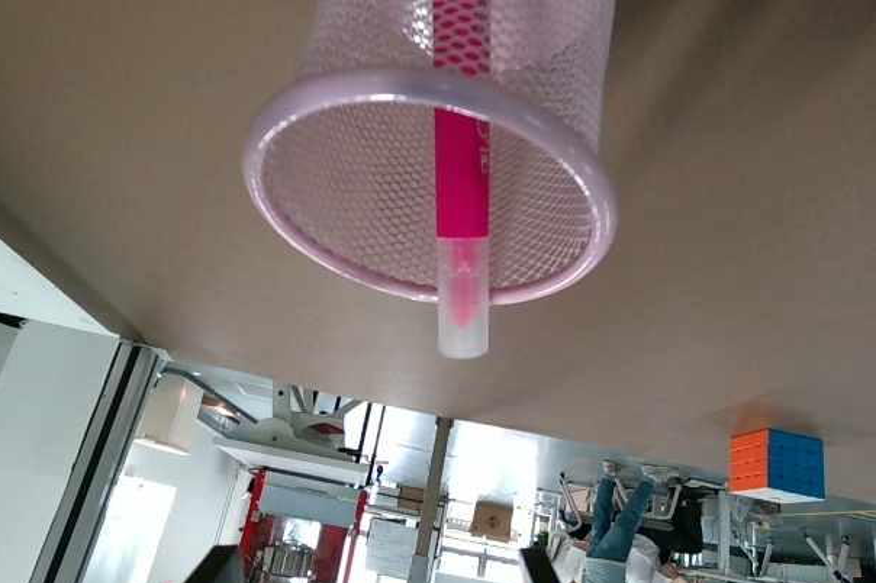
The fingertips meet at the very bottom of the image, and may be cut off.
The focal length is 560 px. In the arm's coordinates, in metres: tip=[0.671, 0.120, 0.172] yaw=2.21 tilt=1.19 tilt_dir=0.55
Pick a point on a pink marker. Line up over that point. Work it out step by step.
Pink marker: pixel (456, 182)
Where the gripper would land: (475, 86)
Gap right in the image: about 0.002 m
Gap up in the image: about 0.048 m (measured in the arm's xy plane; from this camera angle, the point appears below the landing spot)
Image right, in the arm's axes = (cos(yaw), sin(yaw)) = (cos(2.21), sin(2.21)) = (-0.597, 0.803)
Image up, in the arm's axes = (-sin(yaw), cos(yaw)) = (-0.803, -0.597)
Move = gap right * image right + gap up * image up = 0.002 * (-0.597, 0.803) + 0.048 * (-0.803, -0.597) = (-0.040, -0.027) m
Goal = tip + move = (0.671, 0.120) + (-0.040, -0.027) = (0.631, 0.093) m
Length of the move = sqrt((-0.040)^2 + (-0.027)^2) = 0.048 m
Lined up before the move (within 0.02 m)? 0.048 >= 0.02, so no
